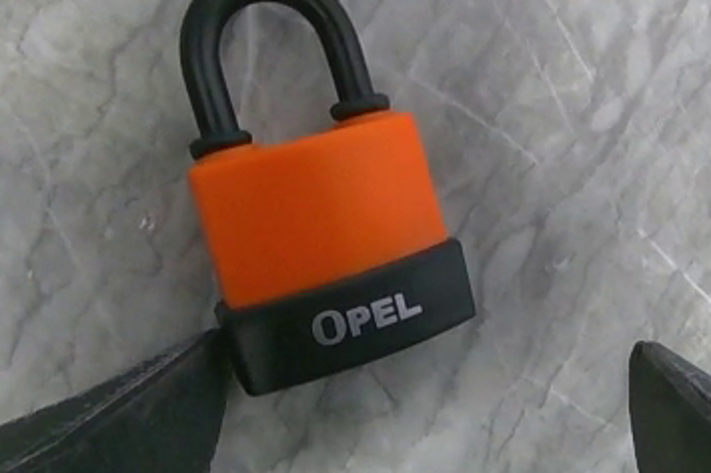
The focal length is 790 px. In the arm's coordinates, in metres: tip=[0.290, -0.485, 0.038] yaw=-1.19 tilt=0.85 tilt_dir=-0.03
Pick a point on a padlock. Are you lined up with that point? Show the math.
Padlock: at (337, 261)
Spot straight below the gripper: (427, 354)
Offset right in the image ≈ -0.017 m
Offset up in the image ≈ 0.019 m
Image right, in the arm's axes = (cos(yaw), sin(yaw)) = (cos(-1.19), sin(-1.19)) = (0.372, -0.928)
Image up, in the arm's axes = (-sin(yaw), cos(yaw)) = (0.928, 0.372)
Move = offset right × image right + offset up × image up = -0.017 × (0.372, -0.928) + 0.019 × (0.928, 0.372) = (0.011, 0.023) m
New position = tip + move = (0.290, -0.485) + (0.011, 0.023) = (0.301, -0.462) m
Distance to move = √(0.011² + 0.023²) = 0.025 m
Lined up (within 0.02 m)? 0.025 ≥ 0.02, so no
